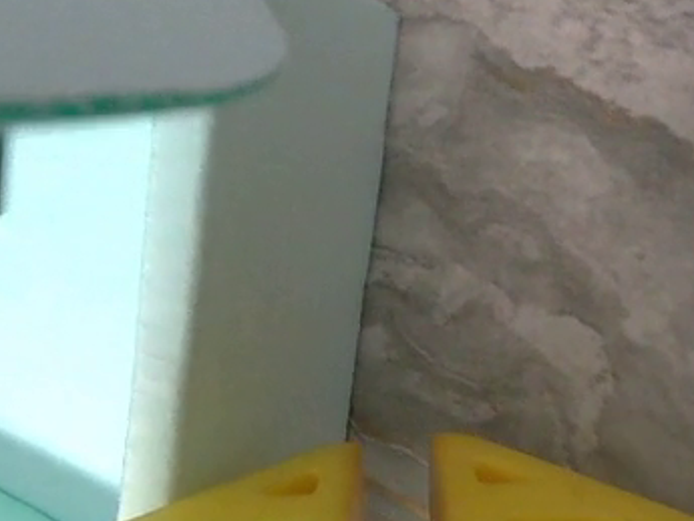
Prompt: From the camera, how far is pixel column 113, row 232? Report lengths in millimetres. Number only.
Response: 137

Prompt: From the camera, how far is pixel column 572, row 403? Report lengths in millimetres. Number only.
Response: 99

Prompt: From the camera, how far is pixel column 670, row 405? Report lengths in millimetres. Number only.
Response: 92

